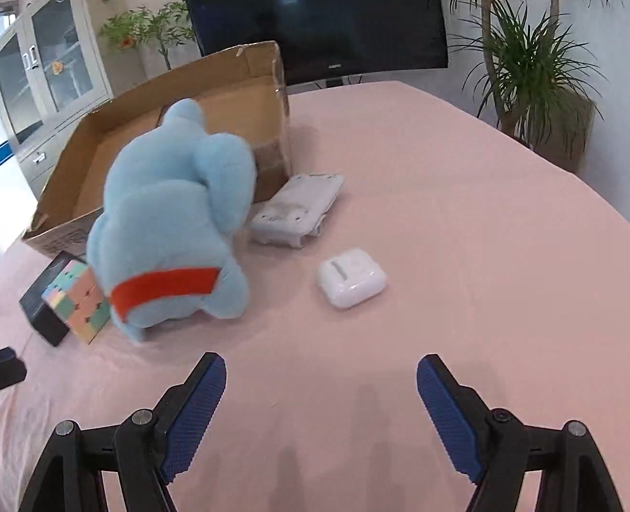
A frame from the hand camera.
For the TV located at [320, 14] versus the pink tablecloth located at [465, 240], the deeper object is the TV.
In this image, the depth of the white earbud case located at [351, 277] is roughly 8 inches.
Going straight from the pink tablecloth located at [465, 240] to the TV located at [320, 14] covers 47 inches.
